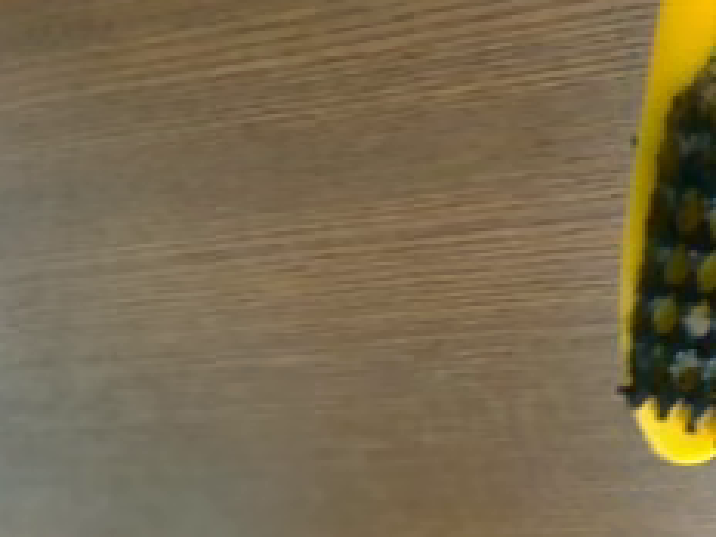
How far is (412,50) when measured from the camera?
0.200 metres

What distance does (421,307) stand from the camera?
0.770 feet

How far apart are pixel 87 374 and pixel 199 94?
91mm

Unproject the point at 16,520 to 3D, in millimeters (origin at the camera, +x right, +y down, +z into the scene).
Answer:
(-101, 74, 308)

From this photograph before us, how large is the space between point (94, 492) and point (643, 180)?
0.744 feet

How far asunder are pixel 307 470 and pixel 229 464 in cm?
2.1

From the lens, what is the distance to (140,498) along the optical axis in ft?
0.956

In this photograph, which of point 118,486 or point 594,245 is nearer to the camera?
point 594,245

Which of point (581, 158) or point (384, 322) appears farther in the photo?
point (384, 322)

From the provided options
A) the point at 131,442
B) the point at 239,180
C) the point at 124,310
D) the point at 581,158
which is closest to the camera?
the point at 581,158

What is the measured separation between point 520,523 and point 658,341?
0.164 m

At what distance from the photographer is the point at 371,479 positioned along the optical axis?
0.269 m

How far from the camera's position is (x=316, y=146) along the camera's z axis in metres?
0.217

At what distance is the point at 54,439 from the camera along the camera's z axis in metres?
0.285

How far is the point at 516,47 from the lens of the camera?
195 mm

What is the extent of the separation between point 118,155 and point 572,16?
106 millimetres

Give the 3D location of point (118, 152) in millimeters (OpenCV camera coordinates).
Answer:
(-54, -26, 228)

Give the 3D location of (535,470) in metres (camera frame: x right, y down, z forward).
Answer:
(0.045, 0.051, 0.256)

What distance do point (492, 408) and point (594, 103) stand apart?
3.33 inches

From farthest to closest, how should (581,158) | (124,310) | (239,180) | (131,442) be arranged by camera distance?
(131,442)
(124,310)
(239,180)
(581,158)

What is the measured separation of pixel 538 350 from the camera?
0.235m

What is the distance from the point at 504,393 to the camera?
244 mm
